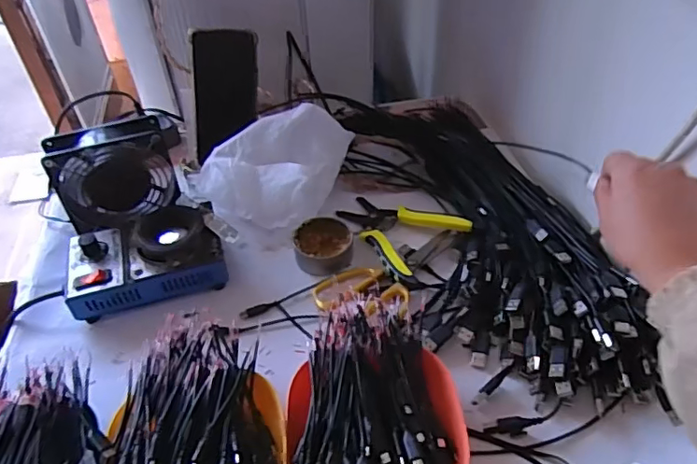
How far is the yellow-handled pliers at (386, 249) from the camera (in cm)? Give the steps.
Opposite edges: (341, 210), (413, 284)
Real span parallel to the image plane ≈ 11.6 cm
Span in pixels = √((413 - 341)² + (284 - 210)²) = 103 px
Focal length ≈ 550 px
Distance from the camera = focal length · real span / span in pixels = 550 · 11.6 / 103 = 61.9 cm
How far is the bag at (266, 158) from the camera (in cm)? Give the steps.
Opposite edges: (320, 106), (226, 218)
Real span parallel to the image plane ≈ 17.3 cm
Span in pixels = √((320 - 226)² + (218 - 106)²) = 146 px
Distance from the camera = focal length · real span / span in pixels = 550 · 17.3 / 146 = 65.2 cm
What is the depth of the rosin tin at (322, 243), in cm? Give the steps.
Opposite edges: (293, 244), (353, 244)
Real span parallel to the image plane ≈ 6.6 cm
Span in pixels = 353 - 293 = 60 px
Distance from the camera = focal length · real span / span in pixels = 550 · 6.6 / 60 = 60.5 cm
